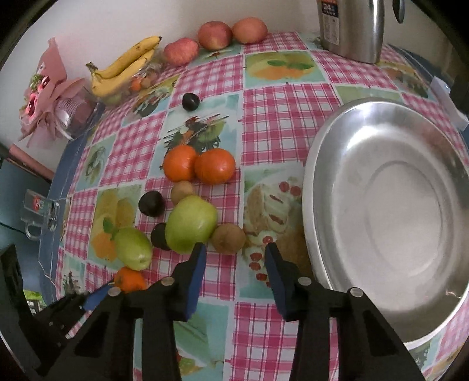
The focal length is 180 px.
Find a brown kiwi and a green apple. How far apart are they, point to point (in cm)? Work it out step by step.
Brown kiwi: pixel (228, 237), depth ≈ 13.3 cm
Green apple: pixel (191, 224), depth ≈ 13.2 cm
Gap across the image ≈ 3.0 cm
Depth gap = 13.3 - 13.2 = 0.1 cm
Straight-line distance = sqrt(gap across the image^2 + depth gap^2) = sqrt(3.0^2 + 0.1^2) = 3.0 cm
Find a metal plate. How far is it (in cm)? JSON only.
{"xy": [386, 183], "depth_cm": 12.4}
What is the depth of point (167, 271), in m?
0.159
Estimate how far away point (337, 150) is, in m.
0.137
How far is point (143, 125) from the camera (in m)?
0.256
